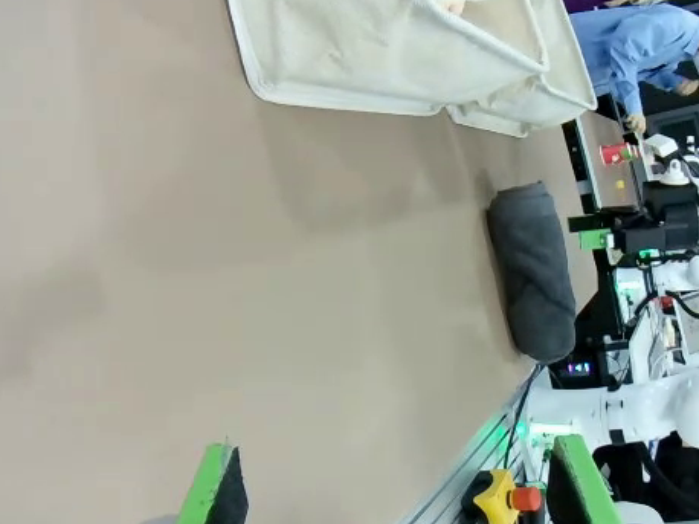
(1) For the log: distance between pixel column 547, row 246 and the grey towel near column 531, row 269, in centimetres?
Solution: Approximately 3.2 cm.
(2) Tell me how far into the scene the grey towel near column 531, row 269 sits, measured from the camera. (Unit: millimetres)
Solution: 594 mm.
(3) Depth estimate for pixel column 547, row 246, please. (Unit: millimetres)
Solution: Estimated at 594 mm.
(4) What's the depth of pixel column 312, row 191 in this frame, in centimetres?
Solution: The camera is 38.8 cm from pixel column 312, row 191.
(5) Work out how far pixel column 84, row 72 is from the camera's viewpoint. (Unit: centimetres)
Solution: 25.6 cm, roughly.
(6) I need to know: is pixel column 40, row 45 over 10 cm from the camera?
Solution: yes
